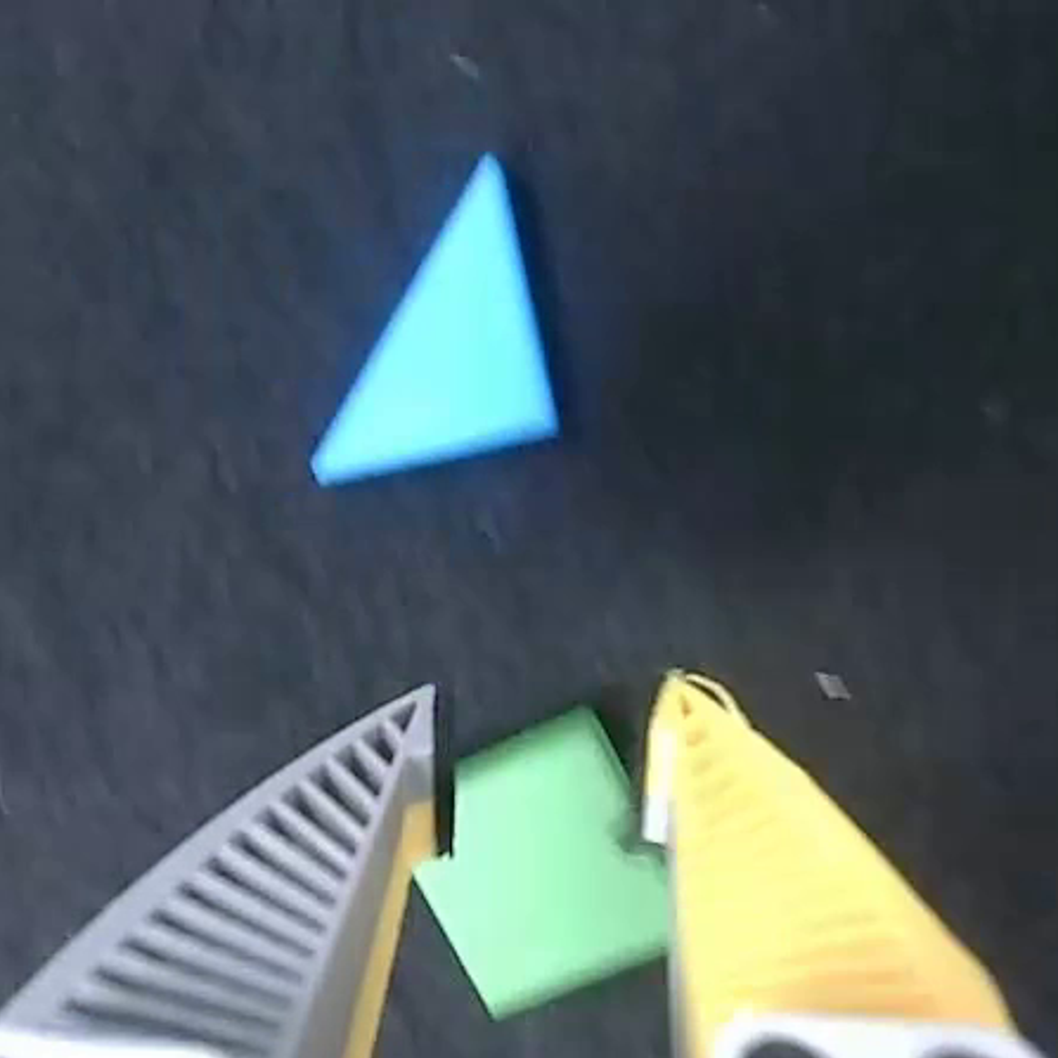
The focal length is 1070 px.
To crop the green square at (538, 898) out of the photo while keeping the blue triangle at (455, 384), which edge should you trim from: bottom or top? Answer in JSON. -> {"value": "bottom"}
Sweeping a ruler's edge top-to-bottom across the picture, which object does it meet first, the blue triangle at (455, 384) or the green square at (538, 898)? Answer in JSON. -> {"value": "the blue triangle"}
